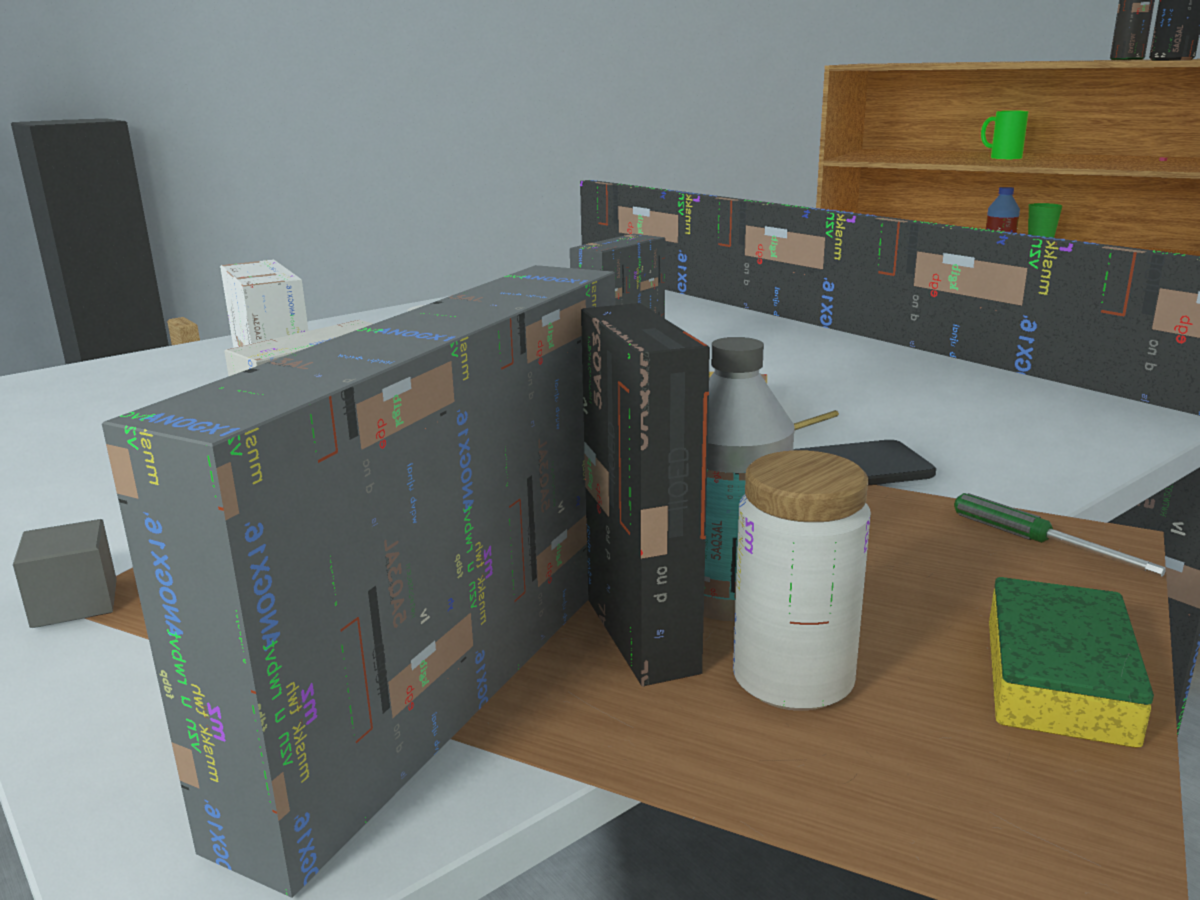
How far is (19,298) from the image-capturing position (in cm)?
306.0

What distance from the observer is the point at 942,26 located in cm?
356.3

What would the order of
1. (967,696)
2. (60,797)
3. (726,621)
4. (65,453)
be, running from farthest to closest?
(65,453) → (726,621) → (967,696) → (60,797)

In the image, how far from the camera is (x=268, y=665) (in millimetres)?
371

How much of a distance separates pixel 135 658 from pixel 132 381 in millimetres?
594

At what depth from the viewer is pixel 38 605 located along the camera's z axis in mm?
600

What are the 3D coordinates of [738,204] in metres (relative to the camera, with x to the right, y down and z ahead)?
(0.183, -0.324, 1.301)

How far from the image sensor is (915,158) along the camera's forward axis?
7.242 feet

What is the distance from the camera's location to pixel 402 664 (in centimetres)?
44.9

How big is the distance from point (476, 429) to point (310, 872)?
20.7 centimetres

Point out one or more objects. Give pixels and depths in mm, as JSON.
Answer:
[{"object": "box", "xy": [646, 486], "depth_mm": 492}]

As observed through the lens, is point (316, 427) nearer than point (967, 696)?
Yes

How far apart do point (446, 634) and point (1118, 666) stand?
334 millimetres

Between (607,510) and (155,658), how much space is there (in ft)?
0.81

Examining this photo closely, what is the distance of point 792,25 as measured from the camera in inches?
134.41

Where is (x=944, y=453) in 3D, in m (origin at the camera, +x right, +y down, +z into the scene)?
(0.295, 0.003, 0.844)

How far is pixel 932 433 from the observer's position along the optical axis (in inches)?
34.99
